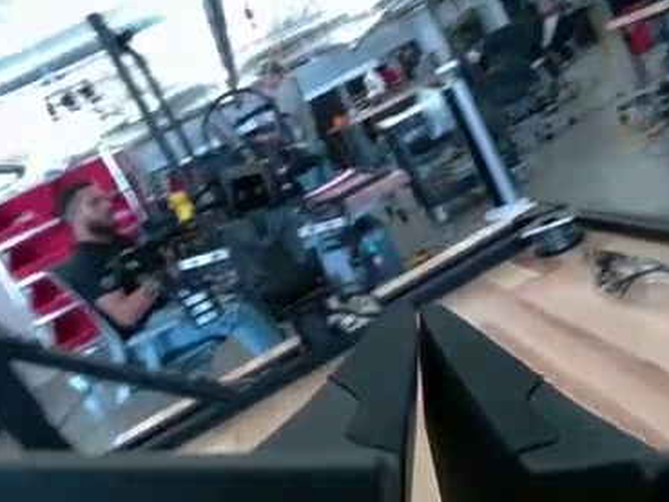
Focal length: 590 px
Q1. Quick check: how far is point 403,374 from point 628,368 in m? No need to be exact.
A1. 0.4

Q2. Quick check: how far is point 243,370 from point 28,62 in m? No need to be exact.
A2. 3.9

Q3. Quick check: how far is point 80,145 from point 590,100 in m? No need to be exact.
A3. 3.7

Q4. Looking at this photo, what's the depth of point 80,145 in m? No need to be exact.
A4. 4.1

